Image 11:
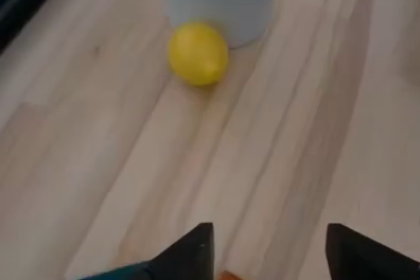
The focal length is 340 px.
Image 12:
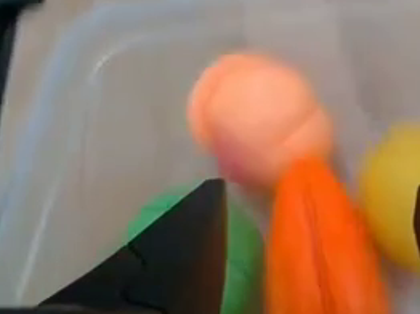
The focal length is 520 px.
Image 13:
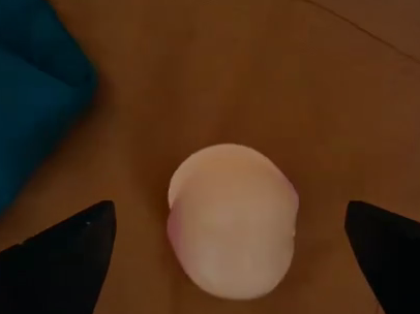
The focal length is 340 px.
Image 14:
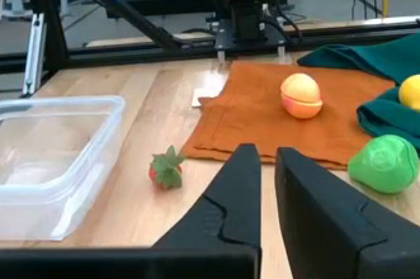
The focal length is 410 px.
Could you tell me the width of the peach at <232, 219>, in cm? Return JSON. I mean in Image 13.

{"result_cm": 4.8}

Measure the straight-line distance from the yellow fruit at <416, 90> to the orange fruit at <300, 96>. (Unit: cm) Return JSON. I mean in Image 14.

{"result_cm": 13.5}

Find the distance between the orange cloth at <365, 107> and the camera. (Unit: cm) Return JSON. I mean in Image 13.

{"result_cm": 15.3}

